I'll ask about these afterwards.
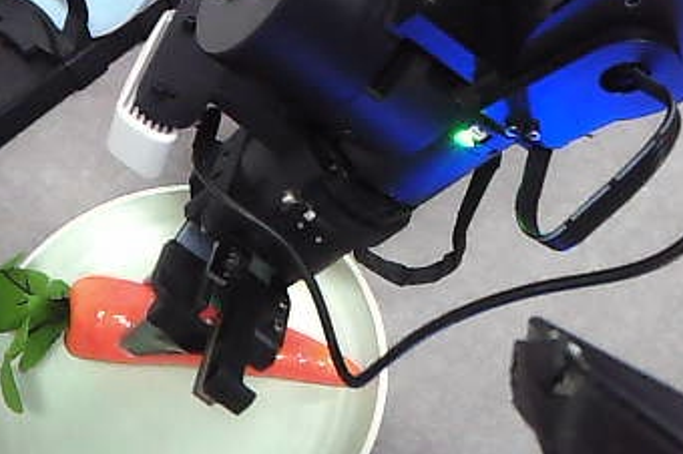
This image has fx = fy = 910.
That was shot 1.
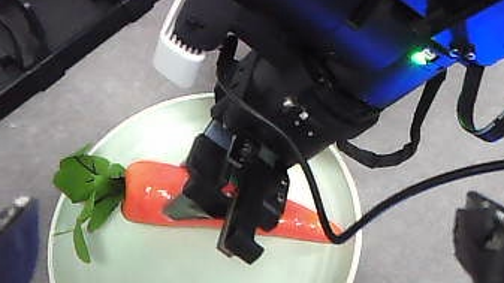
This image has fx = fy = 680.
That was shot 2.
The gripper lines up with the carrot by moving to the left.
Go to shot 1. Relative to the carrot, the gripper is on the right.
